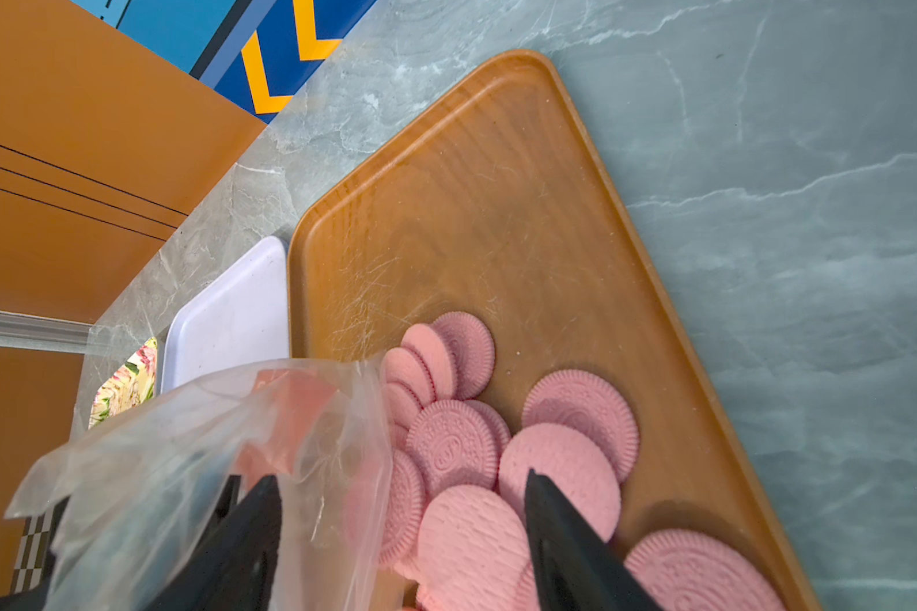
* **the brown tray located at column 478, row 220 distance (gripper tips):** 14.8 centimetres
